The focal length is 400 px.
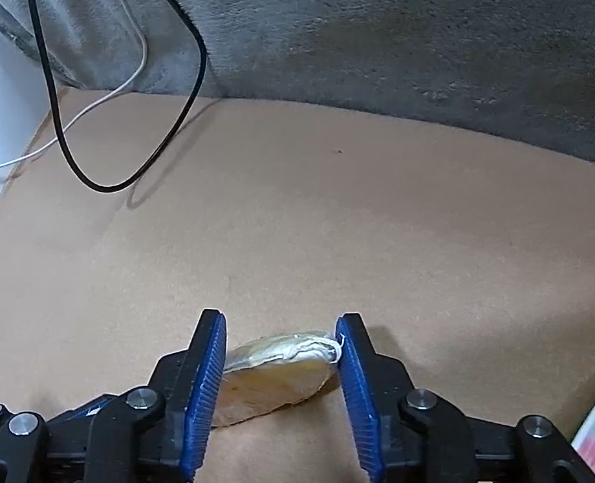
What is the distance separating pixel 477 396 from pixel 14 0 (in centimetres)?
36.5

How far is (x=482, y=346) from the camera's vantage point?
0.12m

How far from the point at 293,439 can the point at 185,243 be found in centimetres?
10.8

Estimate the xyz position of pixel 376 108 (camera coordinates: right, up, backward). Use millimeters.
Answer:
(38, 63, -179)

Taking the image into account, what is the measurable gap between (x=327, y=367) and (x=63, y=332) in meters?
0.17

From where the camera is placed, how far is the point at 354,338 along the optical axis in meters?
0.11

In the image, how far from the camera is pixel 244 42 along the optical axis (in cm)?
17.5

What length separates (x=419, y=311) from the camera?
0.14 meters

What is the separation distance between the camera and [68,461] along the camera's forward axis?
0.197ft

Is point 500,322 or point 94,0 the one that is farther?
point 94,0

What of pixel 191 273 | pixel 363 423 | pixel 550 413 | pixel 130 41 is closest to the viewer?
pixel 363 423

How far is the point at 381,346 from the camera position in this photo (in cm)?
13.7

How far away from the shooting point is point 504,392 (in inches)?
4.47

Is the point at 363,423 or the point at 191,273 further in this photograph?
the point at 191,273

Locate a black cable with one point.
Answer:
(50, 77)

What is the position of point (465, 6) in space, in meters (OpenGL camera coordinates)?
(0.055, 0.073, -0.102)

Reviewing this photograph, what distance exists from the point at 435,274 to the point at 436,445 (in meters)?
0.08

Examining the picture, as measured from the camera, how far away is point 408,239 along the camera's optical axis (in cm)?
15.1
